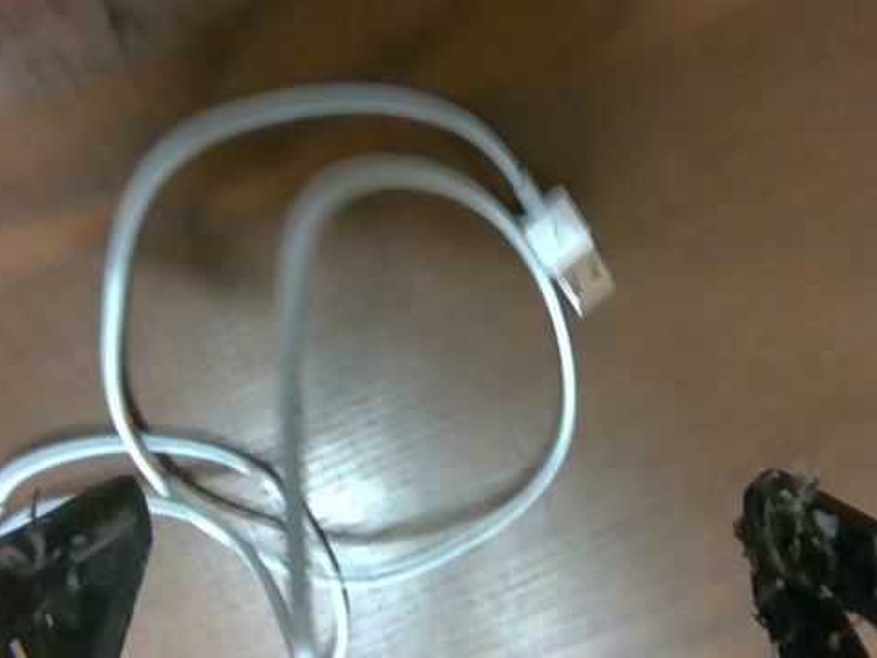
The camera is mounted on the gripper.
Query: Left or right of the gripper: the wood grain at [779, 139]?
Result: Right.
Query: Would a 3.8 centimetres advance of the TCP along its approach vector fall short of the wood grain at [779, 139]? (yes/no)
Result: Yes.
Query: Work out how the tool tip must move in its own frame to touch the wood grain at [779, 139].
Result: 8.2 centimetres to the right, 5.3 centimetres up, 7.6 centimetres forward.
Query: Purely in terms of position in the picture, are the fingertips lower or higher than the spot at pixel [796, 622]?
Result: Higher.
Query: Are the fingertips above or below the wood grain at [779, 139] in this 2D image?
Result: Below.
